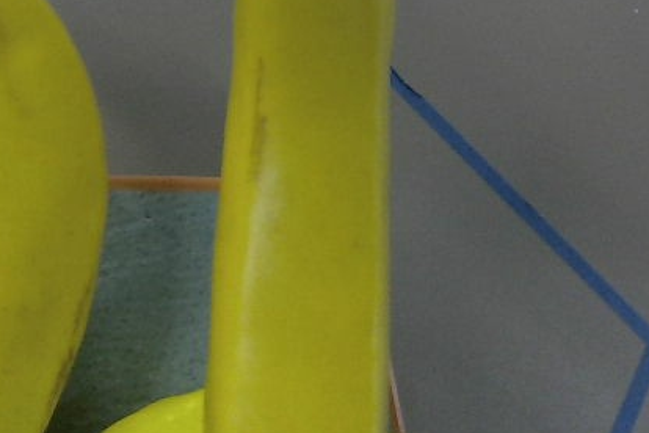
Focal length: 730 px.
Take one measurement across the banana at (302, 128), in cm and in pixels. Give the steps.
Physical size ≈ 3.4 cm
Edge pixels: (226, 127), (387, 130)
Size in pixels = √((387 - 226)² + (130 - 127)²) = 161 px
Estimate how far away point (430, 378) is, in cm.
31.3
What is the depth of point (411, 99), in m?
0.362
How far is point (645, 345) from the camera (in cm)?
36.5
